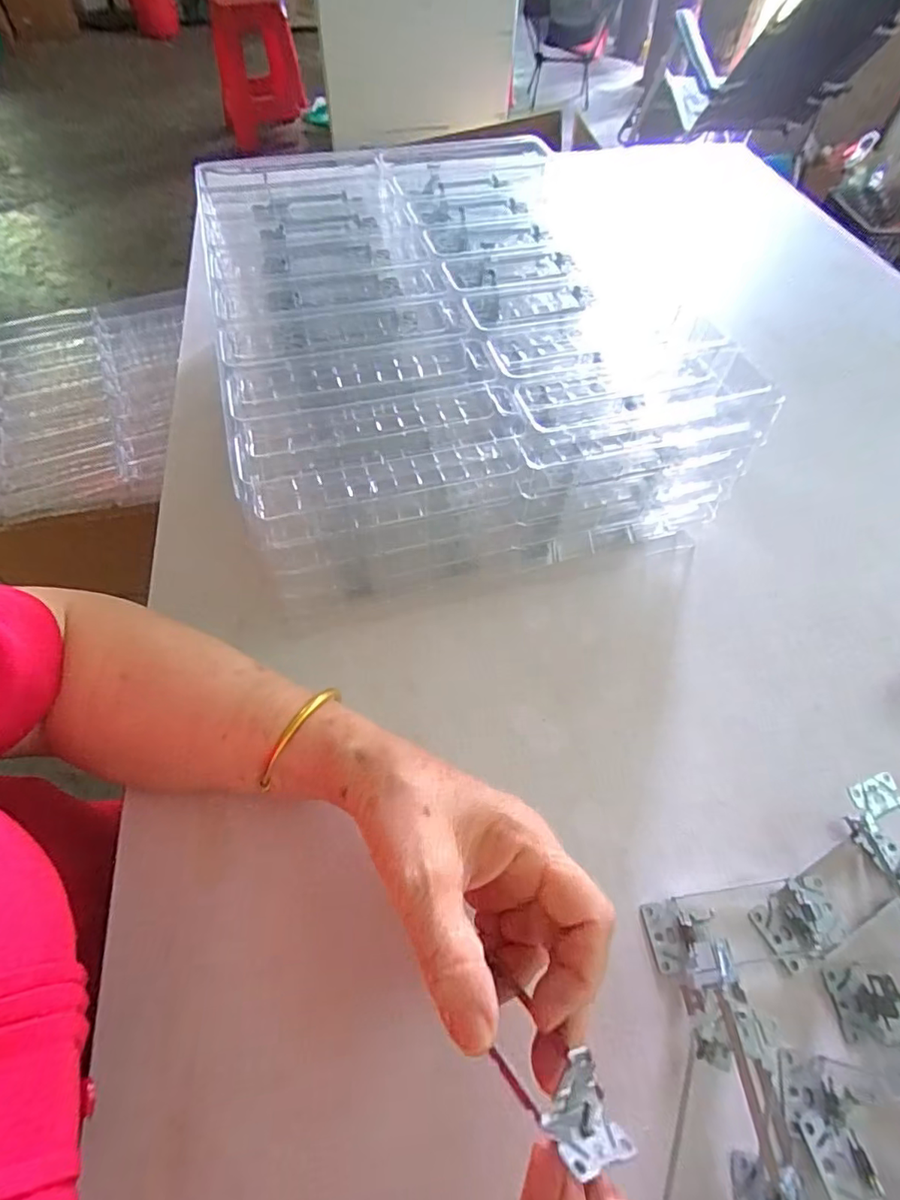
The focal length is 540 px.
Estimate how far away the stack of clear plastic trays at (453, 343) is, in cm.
46.9
